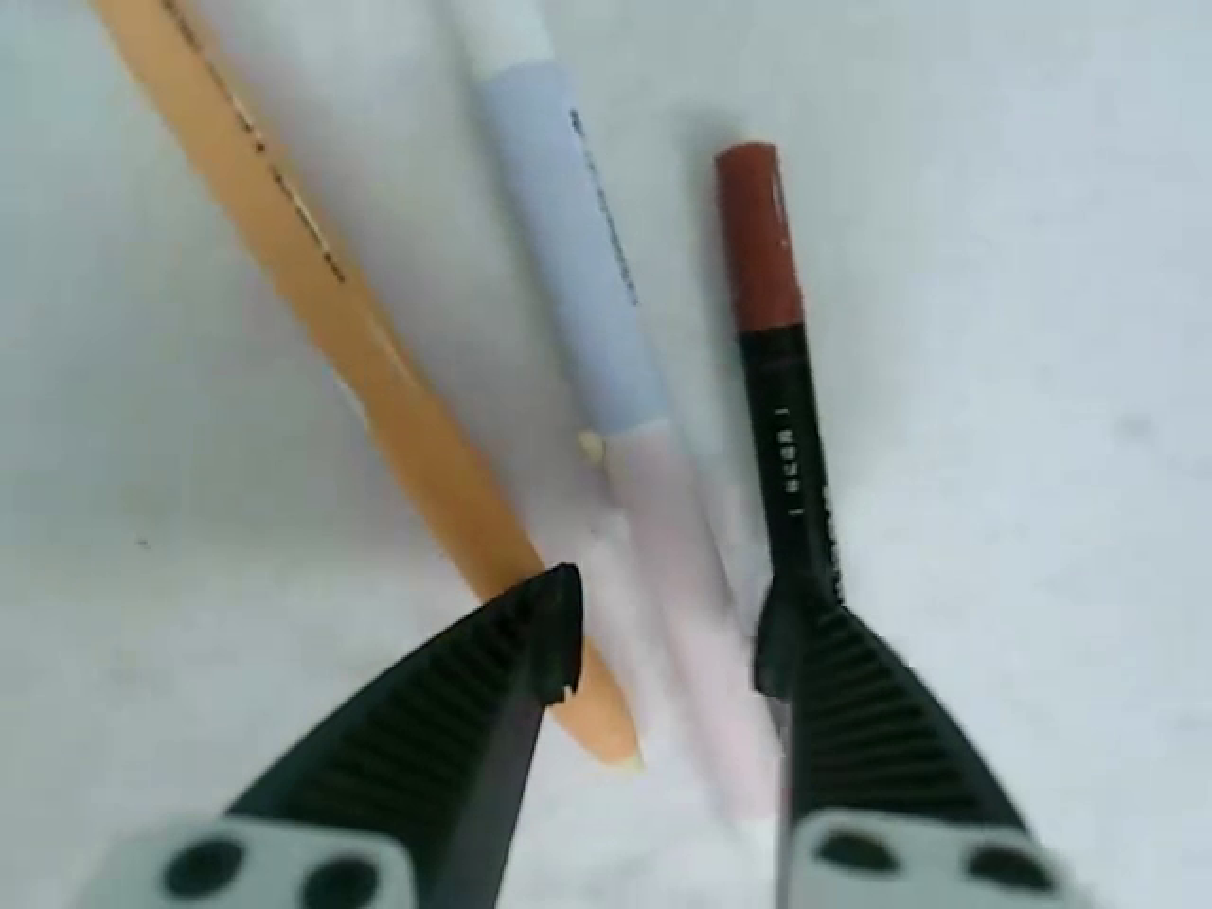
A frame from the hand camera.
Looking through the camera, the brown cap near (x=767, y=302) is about 125 millimetres away.
